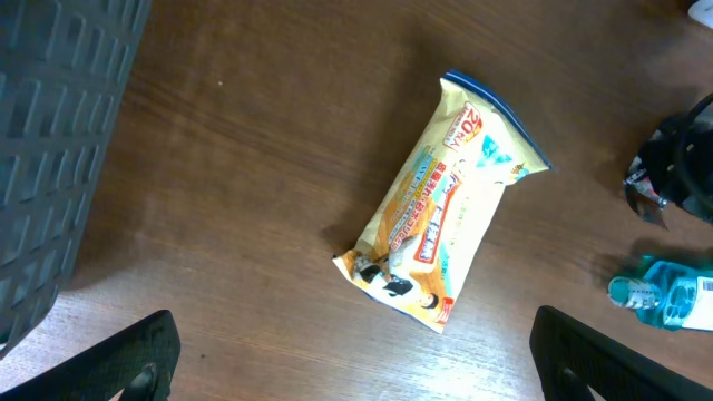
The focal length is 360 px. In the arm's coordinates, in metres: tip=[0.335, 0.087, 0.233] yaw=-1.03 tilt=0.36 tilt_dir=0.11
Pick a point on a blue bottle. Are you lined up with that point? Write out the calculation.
Blue bottle: at (670, 296)
Going straight down, the gripper lands at: (315, 202)
Error right in the picture ≈ 0.359 m
Error up in the picture ≈ -0.098 m
Picture right, in the arm's axes = (cos(yaw), sin(yaw)) = (cos(-1.03), sin(-1.03)) = (0.515, -0.857)
Picture up, in the arm's axes = (-sin(yaw), cos(yaw)) = (0.857, 0.515)
Move = error right × picture right + error up × picture up = 0.359 × (0.515, -0.857) + (-0.098) × (0.857, 0.515) = (0.101, -0.358) m
New position = tip + move = (0.335, 0.087) + (0.101, -0.358) = (0.436, -0.271) m
Distance to move = √(0.101² + (-0.358)²) = 0.372 m
Lined up (within 0.02 m)? 0.372 ≥ 0.02, so no
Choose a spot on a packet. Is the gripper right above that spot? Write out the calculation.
Packet: at (409, 257)
Going straight down, the gripper lands at: (315, 202)
Error right in the picture ≈ 0.074 m
Error up in the picture ≈ -0.038 m
Picture right, in the arm's axes = (cos(yaw), sin(yaw)) = (cos(-1.03), sin(-1.03)) = (0.515, -0.857)
Picture up, in the arm's axes = (-sin(yaw), cos(yaw)) = (0.857, 0.515)
Move = error right × picture right + error up × picture up = 0.074 × (0.515, -0.857) + (-0.038) × (0.857, 0.515) = (0.006, -0.083) m
New position = tip + move = (0.335, 0.087) + (0.006, -0.083) = (0.341, 0.004) m
Distance to move = √(0.006² + (-0.083)²) = 0.083 m
Lined up (within 0.02 m)? 0.083 ≥ 0.02, so no
